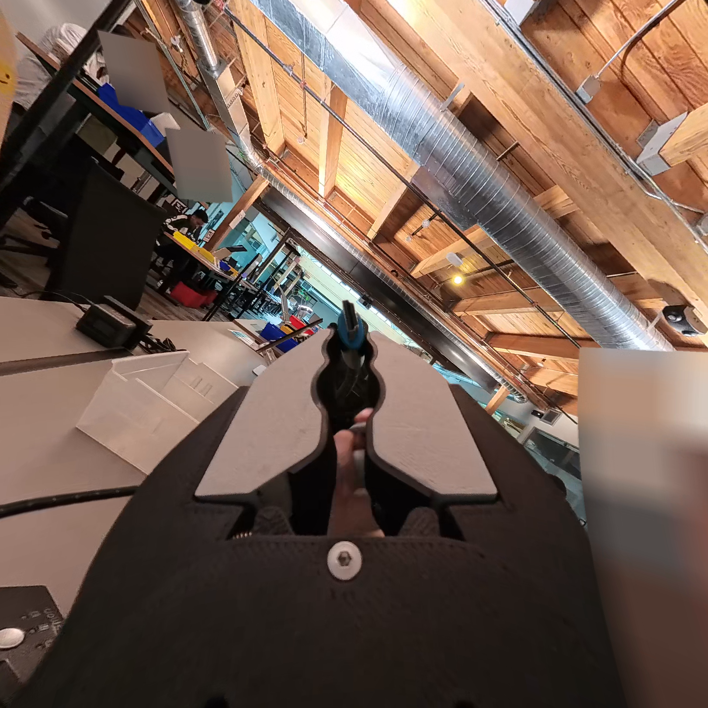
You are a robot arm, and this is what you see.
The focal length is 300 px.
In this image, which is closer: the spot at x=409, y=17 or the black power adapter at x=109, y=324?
the black power adapter at x=109, y=324
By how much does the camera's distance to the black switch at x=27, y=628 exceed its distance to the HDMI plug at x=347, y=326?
6.1 cm
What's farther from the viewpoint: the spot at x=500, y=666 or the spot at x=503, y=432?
the spot at x=503, y=432
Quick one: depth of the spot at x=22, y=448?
31.2 cm
